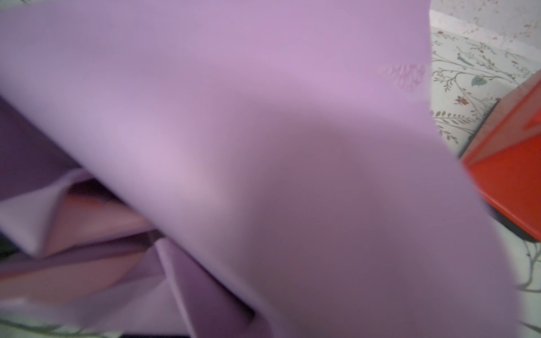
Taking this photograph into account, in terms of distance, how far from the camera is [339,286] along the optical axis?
7.4 cm

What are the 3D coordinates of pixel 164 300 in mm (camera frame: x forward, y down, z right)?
(62, 41, -34)

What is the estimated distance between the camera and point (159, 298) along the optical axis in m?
0.062

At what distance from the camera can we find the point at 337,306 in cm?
7.1

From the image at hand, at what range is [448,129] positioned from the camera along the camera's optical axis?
0.181 meters

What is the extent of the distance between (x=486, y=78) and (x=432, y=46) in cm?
7.7

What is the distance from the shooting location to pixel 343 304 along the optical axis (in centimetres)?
7.2

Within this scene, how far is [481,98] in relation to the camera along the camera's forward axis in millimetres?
214

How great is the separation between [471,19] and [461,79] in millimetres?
193

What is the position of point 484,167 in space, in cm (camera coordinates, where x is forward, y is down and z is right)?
(12.8, 0.1, 14.7)

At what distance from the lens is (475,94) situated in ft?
0.715

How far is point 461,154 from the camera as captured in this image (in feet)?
0.542

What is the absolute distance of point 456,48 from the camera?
276mm

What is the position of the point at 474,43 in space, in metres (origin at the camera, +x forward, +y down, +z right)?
(0.292, -0.176, 0.320)
